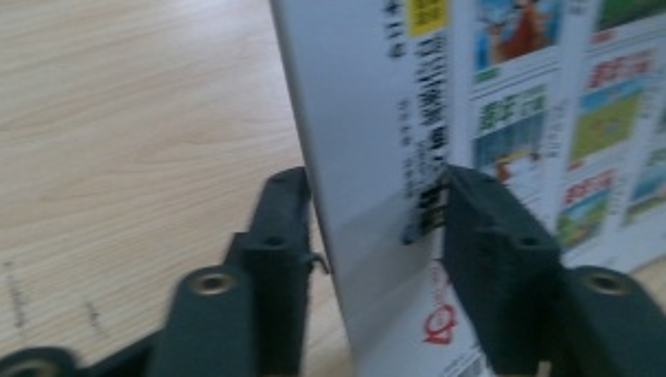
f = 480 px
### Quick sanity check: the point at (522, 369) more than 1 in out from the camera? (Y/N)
Y

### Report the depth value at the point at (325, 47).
76 mm

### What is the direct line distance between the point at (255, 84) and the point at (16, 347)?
160 mm

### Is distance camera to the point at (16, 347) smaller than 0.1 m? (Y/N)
N

